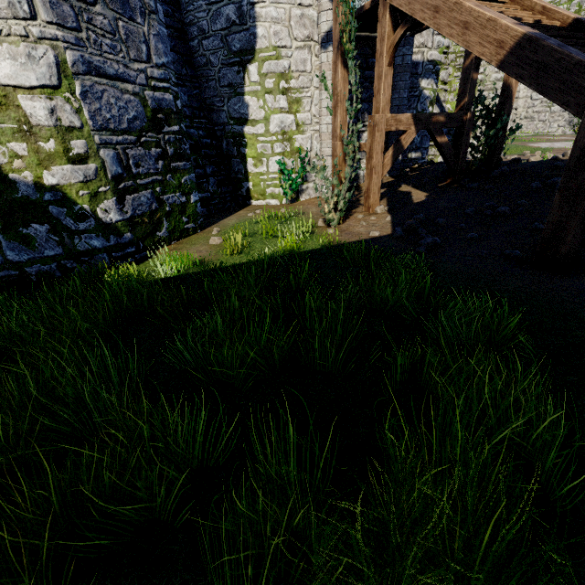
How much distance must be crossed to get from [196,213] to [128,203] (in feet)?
7.02

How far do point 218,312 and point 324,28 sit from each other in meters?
9.91

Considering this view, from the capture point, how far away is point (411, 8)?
6129 millimetres

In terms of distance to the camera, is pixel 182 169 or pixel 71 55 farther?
pixel 182 169

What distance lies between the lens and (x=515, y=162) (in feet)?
31.0

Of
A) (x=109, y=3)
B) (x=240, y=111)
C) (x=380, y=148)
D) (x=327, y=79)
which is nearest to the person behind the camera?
(x=109, y=3)

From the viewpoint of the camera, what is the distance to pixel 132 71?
5.80 metres

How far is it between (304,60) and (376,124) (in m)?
3.94

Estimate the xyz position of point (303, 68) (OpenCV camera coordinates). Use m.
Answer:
(0.34, -7.29, 9.51)

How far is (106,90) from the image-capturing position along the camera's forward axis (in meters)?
5.39

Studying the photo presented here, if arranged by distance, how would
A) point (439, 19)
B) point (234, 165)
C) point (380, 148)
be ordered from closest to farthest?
point (439, 19) < point (380, 148) < point (234, 165)

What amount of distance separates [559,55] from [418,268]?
11.5ft

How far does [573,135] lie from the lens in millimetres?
22125

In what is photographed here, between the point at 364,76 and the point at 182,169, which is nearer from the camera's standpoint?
the point at 182,169

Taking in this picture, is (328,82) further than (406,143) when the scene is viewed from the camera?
Yes

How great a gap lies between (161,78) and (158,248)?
3699mm

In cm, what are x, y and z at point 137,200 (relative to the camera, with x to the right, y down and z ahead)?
(-333, -197, 628)

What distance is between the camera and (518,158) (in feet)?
31.0

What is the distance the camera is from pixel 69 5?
4.68 meters

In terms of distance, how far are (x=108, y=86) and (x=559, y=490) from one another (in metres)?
7.93

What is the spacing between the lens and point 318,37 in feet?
30.1

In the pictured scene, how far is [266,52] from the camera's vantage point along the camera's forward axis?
9.05 meters

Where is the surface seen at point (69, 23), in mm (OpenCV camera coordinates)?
(-3602, -4339, 4715)
